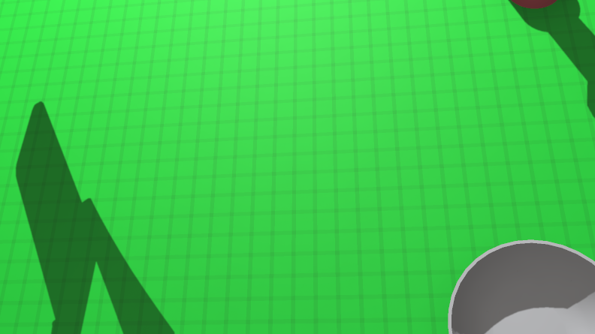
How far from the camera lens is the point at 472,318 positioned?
1.644 feet

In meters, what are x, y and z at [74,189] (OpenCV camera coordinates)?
(-0.262, 0.027, 0.626)

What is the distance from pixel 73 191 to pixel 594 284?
0.561m

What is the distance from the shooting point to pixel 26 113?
0.677 m

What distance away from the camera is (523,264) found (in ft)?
1.661

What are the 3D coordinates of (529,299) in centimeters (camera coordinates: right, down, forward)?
(22.5, 12.9, 50.8)

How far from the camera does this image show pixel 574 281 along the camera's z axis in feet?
1.622

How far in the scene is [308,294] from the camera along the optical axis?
542mm

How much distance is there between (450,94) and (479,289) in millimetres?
225

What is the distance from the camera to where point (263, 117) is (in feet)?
2.064

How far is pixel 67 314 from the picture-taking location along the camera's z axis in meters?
0.569

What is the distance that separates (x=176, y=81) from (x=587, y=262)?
1.625ft

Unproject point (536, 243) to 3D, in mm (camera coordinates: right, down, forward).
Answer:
(222, 71, 489)

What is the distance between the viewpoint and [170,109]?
0.651 metres

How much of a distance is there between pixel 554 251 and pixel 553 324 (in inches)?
2.78

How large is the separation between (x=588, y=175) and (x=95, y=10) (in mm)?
646

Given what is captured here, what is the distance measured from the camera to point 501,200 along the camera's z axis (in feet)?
1.815

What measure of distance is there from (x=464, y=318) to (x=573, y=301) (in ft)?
0.346
